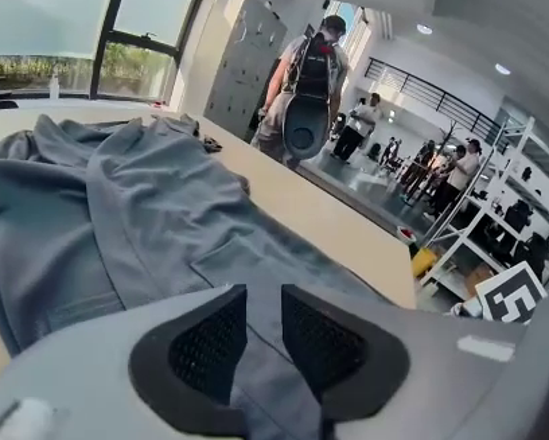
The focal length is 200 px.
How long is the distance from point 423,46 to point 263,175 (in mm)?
8272

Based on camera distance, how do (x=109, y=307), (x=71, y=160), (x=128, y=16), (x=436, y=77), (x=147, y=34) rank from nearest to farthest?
1. (x=109, y=307)
2. (x=71, y=160)
3. (x=128, y=16)
4. (x=147, y=34)
5. (x=436, y=77)

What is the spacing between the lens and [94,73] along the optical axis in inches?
44.99

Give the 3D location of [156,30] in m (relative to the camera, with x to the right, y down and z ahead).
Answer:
(-1.196, -1.908, 1.318)

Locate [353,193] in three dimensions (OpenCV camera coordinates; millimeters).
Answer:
(1066, -345, 2645)

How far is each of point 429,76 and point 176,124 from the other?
319.59 inches

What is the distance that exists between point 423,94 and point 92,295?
27.113 ft

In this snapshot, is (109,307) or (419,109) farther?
(419,109)

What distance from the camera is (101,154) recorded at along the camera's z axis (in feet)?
0.877

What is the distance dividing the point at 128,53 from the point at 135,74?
0.249 m

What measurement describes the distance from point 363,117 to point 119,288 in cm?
417.5

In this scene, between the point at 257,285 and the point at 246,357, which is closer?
the point at 246,357

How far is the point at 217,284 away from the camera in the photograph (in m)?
0.227

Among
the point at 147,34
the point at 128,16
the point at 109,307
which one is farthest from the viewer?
the point at 147,34

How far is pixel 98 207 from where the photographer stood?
0.205 m

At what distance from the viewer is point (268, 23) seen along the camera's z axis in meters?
1.559

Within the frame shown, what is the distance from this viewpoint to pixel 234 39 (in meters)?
1.423

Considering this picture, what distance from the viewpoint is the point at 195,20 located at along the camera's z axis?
1456 mm

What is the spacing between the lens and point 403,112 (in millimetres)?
5668

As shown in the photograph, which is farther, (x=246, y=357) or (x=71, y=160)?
(x=71, y=160)

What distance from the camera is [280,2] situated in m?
1.813

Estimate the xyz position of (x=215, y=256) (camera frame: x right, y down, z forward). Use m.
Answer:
(-0.074, 0.048, 0.254)

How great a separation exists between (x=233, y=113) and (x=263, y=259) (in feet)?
7.536
